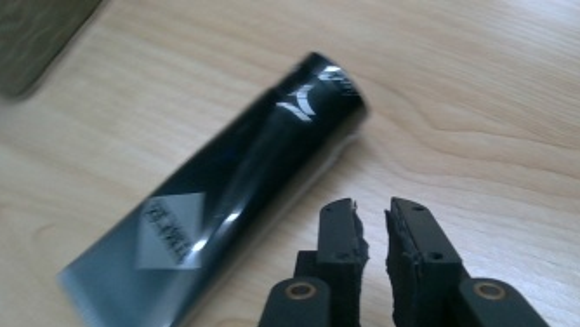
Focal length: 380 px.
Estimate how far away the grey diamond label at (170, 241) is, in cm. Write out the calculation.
True size ≈ 2.8 cm
Edges: (170, 195), (170, 268)
Size in the image = 268 − 195 = 73 px
Distance from the camera = focal length × true size / size in the image = 380 × 2.8 / 73 = 14.6 cm
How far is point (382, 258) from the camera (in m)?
0.157
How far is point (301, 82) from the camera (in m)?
0.149
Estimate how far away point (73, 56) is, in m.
0.207
